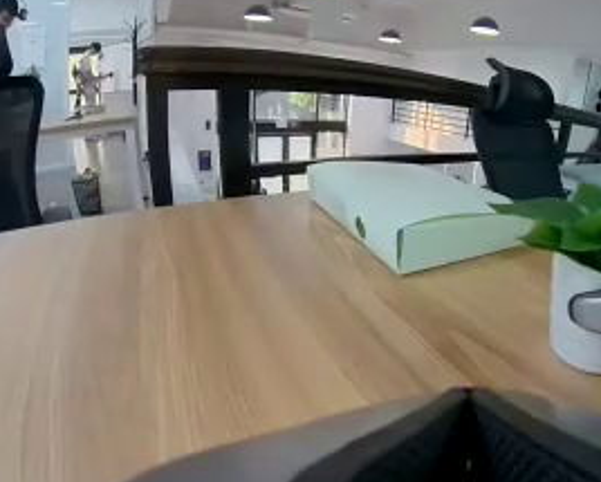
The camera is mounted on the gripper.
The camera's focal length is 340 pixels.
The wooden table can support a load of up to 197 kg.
From where the camera stands, is the spot at (530, 184) or the spot at (162, 364) closer?
=> the spot at (162, 364)
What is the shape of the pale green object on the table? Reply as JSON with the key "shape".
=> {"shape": "rectangular box"}
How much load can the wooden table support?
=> The wooden table can support up to 197 kg.
What's the 3D distance the spot at (158, 236) to the white pot @ (590, 353)?
=> 52.7 centimeters
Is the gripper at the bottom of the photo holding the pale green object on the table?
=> No, the gripper is not holding the pale green object.
Can you tell if the white pot @ (590, 353) is closer to the camera than the spot at (532, 196)? Write 1 for yes and 0 for no.
=> 1
I'd like to know the distance between the spot at (162, 364) and the spot at (532, 196).
=> 86.7 centimeters
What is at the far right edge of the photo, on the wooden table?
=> A potted green plant
